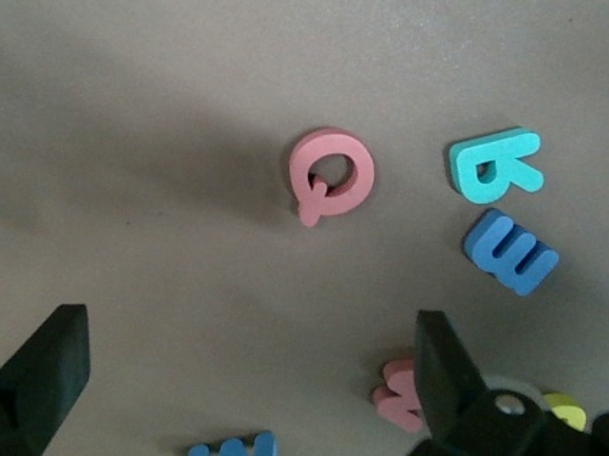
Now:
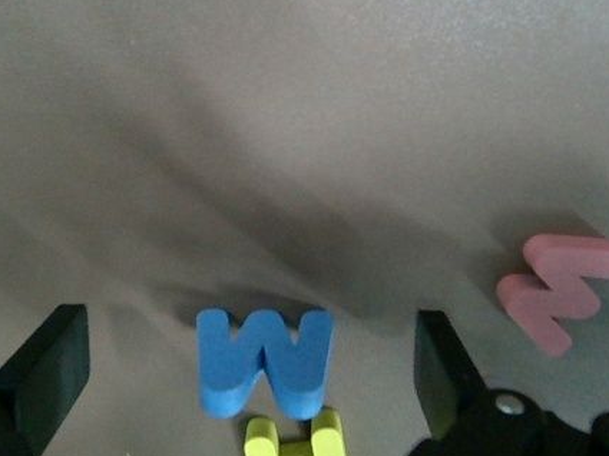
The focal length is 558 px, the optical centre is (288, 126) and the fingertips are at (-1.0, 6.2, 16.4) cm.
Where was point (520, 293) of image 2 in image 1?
[386, 398]
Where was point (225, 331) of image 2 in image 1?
out of view
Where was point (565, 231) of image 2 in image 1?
[407, 357]
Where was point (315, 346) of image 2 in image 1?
out of view
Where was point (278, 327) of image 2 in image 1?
[240, 450]
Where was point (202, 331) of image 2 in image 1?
out of view
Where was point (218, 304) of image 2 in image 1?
[201, 441]
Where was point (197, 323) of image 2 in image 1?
out of view
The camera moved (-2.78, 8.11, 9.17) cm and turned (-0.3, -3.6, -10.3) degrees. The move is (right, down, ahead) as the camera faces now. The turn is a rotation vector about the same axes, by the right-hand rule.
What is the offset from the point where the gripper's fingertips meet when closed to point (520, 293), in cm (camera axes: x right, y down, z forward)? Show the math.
In image 1: (386, 398)
Lens distortion: small
Without the rotation = (386, 398) rotated by (0.3, 3.6, 10.3) degrees = (371, 414)
Disparity in x = 371 - 520 = -149 px
Pixels from centre = 371 - 288 = 83 px
Depth = (focal length * move right - pixels from centre * move ahead) / disparity = (558 * (-2.78) - 83 * 9.17) / (-149) = (-1551.24 - 761.11) / (-149) = -2312.35 / (-149) = 15.5 cm
Right of the camera = (x - centre x) * depth / focal length = (520 - 288) * 15.5 / 558 = 6.4 cm
Down from the camera = (y - centre y) * depth / focal length = (293 - 126) * 15.5 / 558 = 4.6 cm
Offset = (right, down, depth) - fingertips = (6.4, 4.6, 15.5) - (-1.0, 6.2, 16.4) = (7.4, -1.6, -0.9) cm
Between the fingers? no
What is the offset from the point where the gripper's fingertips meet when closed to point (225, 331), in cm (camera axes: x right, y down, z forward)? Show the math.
In image 1: out of view, so can't triangulate
Depth ≈ 15.0 cm
Right of the camera = (x - centre x) * depth / focal length = (225 - 288) * 15.0 / 558 = -1.7 cm
Down from the camera = (y - centre y) * depth / focal length = (331 - 126) * 15.0 / 558 = 5.5 cm
Offset = (right, down, depth) - fingertips = (-1.7, 5.5, 15.0) - (-1.0, 6.2, 16.4) = (-0.7, -0.7, -1.4) cm
Between the fingers? yes
